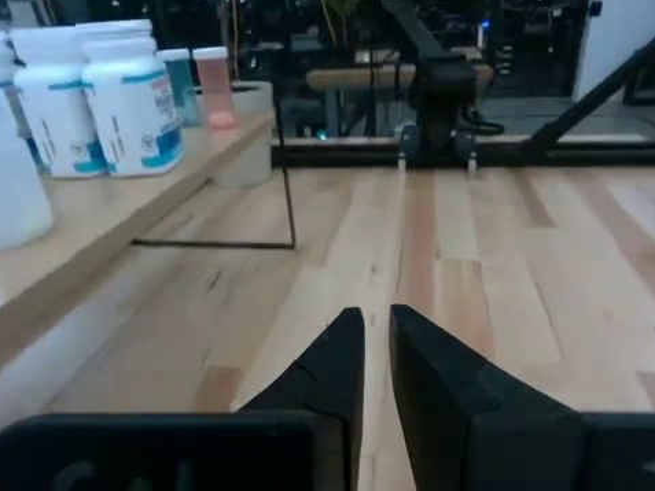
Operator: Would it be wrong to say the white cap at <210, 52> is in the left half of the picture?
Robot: no
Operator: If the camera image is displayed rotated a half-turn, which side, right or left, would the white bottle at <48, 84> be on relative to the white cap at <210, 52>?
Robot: right
